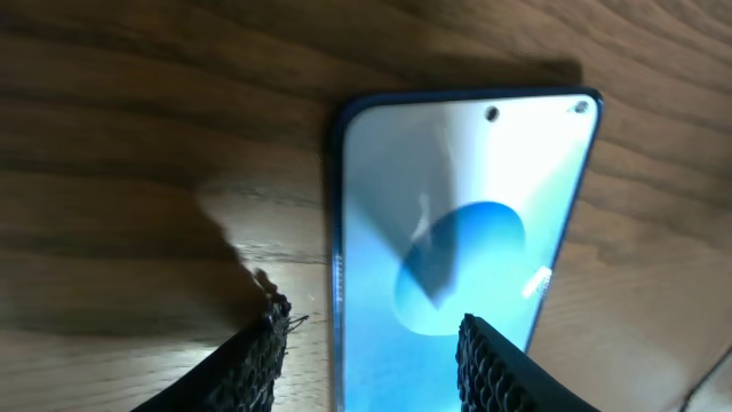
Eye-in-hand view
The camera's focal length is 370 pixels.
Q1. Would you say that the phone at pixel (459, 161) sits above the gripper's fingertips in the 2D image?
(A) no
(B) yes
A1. B

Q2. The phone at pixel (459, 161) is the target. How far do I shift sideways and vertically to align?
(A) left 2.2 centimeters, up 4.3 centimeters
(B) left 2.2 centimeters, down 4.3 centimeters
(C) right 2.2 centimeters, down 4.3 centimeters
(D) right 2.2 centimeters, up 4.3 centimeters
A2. D

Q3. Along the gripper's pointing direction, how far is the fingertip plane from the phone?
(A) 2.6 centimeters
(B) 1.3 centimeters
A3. B

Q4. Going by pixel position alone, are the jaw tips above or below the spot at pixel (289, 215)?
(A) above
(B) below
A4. B

